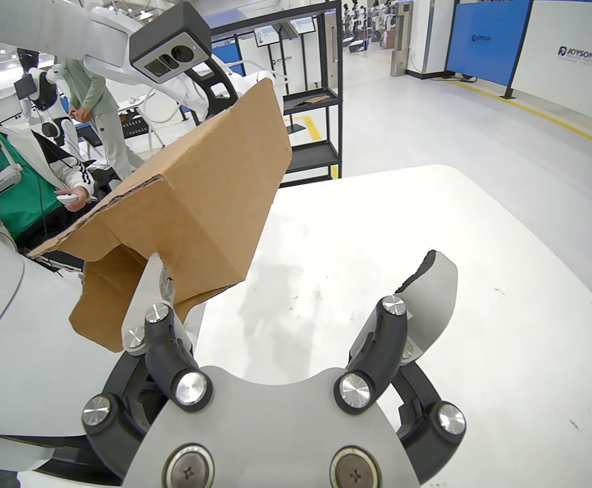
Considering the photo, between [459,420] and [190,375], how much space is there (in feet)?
0.263

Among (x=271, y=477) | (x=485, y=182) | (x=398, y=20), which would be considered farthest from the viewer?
(x=398, y=20)

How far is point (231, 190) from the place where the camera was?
0.470 feet

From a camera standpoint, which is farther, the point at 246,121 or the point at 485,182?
the point at 485,182

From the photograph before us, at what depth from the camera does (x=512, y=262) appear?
0.327m

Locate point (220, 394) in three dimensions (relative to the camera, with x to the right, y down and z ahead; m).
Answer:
(-0.015, 0.040, 0.060)

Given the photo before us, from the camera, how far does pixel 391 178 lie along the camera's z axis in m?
0.552

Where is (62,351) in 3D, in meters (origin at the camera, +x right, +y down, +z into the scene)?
(-0.245, 0.122, 0.254)

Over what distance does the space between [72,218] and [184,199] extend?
1.126 meters

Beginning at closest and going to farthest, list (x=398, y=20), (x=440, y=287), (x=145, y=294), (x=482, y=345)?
1. (x=440, y=287)
2. (x=145, y=294)
3. (x=482, y=345)
4. (x=398, y=20)

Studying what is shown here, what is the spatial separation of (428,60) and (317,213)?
4597 millimetres

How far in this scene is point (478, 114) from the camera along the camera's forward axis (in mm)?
2219

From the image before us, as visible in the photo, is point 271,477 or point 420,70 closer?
point 271,477

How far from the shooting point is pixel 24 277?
24.3cm

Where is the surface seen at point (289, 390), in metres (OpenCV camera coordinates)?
(0.004, 0.039, 0.060)

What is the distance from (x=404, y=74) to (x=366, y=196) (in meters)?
4.867

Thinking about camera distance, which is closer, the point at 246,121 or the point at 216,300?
the point at 246,121

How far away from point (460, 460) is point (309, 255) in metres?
0.328

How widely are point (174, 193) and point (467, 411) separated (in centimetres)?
35.4

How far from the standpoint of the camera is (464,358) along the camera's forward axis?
25.9cm

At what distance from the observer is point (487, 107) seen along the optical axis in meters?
2.310

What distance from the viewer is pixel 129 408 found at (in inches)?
2.74

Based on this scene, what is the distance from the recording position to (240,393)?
0.199 ft
